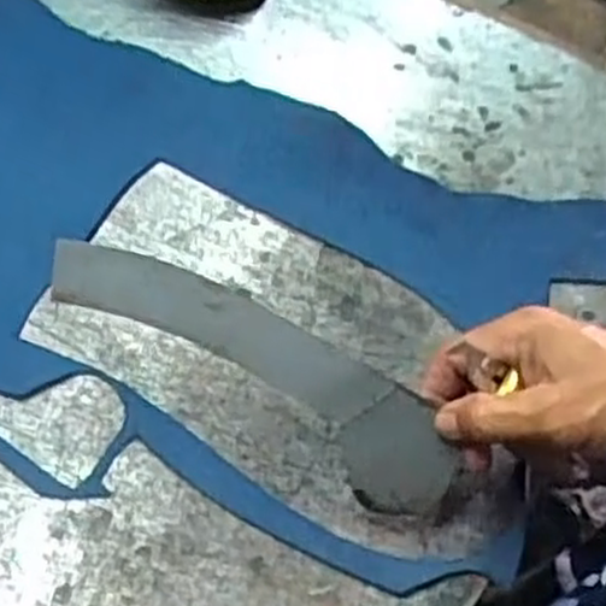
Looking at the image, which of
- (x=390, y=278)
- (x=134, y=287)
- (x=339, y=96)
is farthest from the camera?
(x=339, y=96)

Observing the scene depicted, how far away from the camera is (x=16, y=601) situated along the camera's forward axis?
18.11 inches

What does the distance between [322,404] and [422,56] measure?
32.1 cm

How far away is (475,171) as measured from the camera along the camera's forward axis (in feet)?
2.096

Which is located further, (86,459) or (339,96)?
(339,96)

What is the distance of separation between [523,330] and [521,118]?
0.258 m

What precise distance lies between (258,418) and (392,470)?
8.2cm

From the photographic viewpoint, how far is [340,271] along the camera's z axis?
0.586m

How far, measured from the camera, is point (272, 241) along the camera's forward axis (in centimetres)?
59.4

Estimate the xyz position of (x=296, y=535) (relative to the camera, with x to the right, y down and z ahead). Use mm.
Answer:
(-3, 117, 493)

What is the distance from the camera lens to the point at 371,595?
48.1 cm

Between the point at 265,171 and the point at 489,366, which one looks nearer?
the point at 489,366

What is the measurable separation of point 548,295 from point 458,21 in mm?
242

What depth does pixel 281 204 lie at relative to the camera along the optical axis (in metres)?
0.601

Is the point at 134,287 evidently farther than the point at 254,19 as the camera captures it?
No

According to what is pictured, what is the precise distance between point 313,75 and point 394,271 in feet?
0.560

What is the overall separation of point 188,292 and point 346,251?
0.152m

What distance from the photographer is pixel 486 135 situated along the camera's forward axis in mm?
660

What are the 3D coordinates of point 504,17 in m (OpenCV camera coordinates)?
(0.154, -0.218, 0.728)

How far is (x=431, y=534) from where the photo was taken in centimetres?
50.0

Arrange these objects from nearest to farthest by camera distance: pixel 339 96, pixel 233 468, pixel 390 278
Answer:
1. pixel 233 468
2. pixel 390 278
3. pixel 339 96

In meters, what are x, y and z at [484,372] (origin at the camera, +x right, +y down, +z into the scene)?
(0.086, 0.033, 0.466)

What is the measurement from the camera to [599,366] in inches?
17.27
